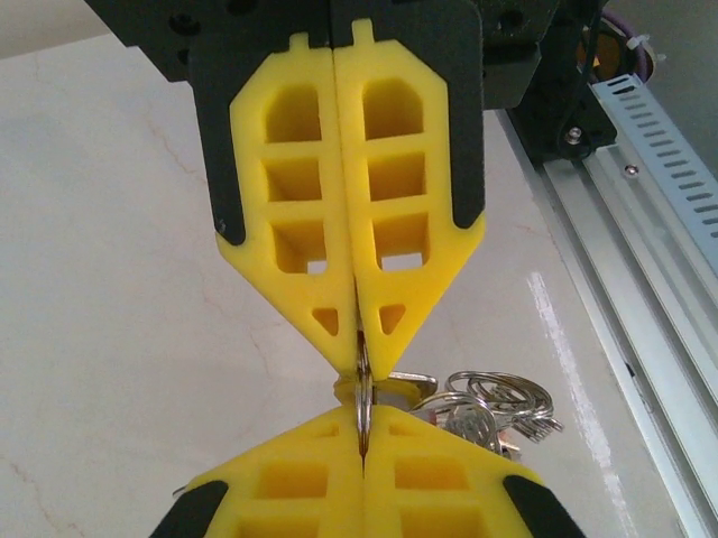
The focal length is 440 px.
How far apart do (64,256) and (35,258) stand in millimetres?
29

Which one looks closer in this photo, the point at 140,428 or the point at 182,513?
the point at 182,513

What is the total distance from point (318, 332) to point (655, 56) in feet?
1.490

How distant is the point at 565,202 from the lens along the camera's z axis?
33.4 cm

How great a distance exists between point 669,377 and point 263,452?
0.922 ft

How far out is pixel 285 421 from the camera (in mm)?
285

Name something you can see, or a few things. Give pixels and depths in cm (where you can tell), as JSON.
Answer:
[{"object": "thin grey keyring", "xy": [362, 395]}, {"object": "metal rail", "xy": [662, 213], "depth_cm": 31.6}]

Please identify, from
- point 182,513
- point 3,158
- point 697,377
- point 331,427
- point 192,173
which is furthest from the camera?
point 3,158

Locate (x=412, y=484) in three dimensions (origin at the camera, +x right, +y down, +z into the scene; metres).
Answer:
(0.009, 0.035, 0.072)

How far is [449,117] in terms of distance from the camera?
79mm

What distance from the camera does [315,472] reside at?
71 millimetres

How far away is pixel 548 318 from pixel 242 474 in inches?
10.50

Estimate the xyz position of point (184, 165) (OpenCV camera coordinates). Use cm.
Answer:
(-16.6, -9.7, 41.5)

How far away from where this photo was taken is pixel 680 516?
0.230m

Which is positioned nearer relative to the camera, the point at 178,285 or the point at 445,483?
the point at 445,483

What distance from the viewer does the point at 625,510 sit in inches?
9.24

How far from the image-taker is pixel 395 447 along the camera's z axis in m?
0.073

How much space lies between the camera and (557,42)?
0.339 metres
